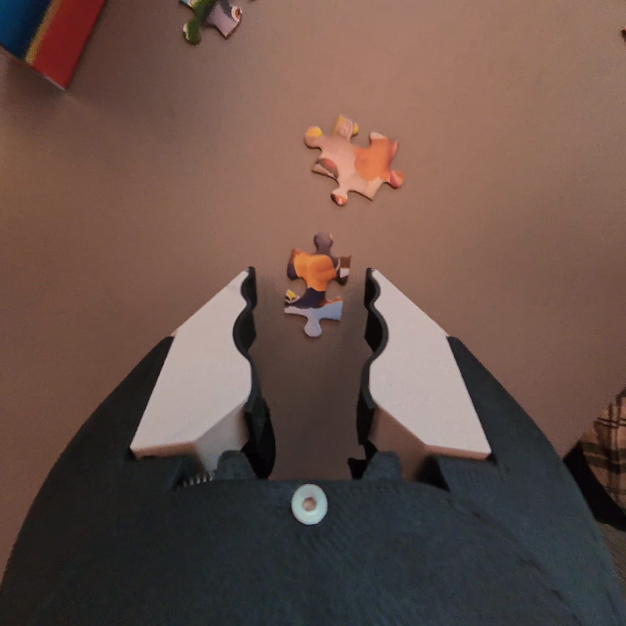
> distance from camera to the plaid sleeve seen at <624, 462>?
10.4 in.
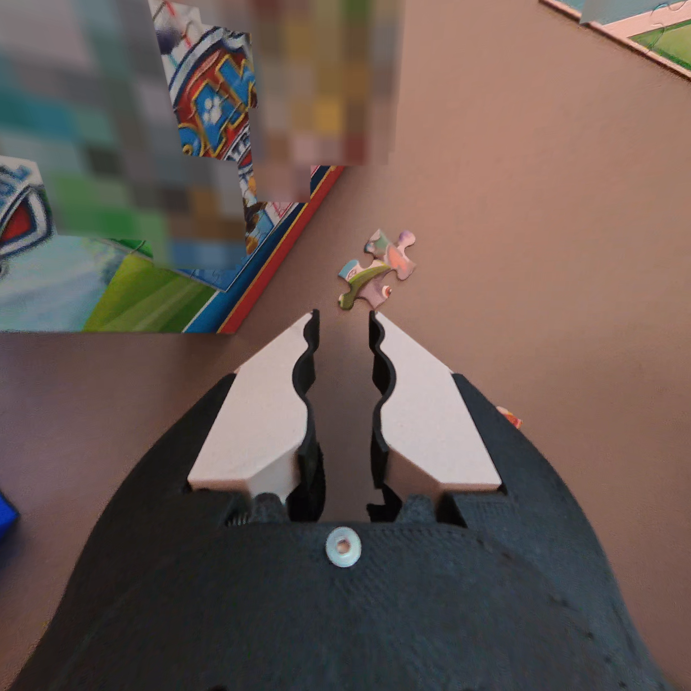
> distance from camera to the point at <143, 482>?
2.5 in.
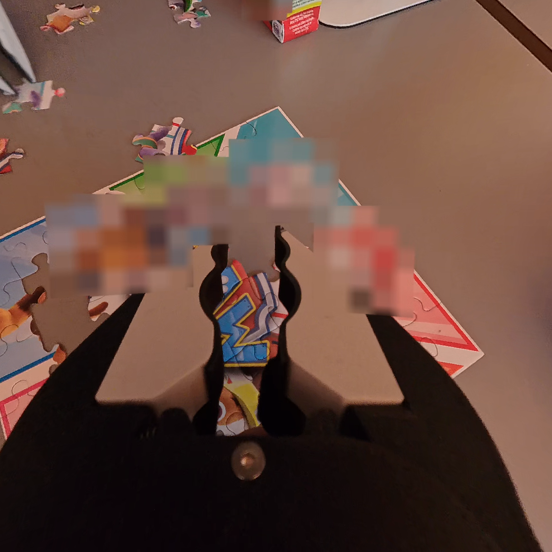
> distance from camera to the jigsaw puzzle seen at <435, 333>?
7.6 in.
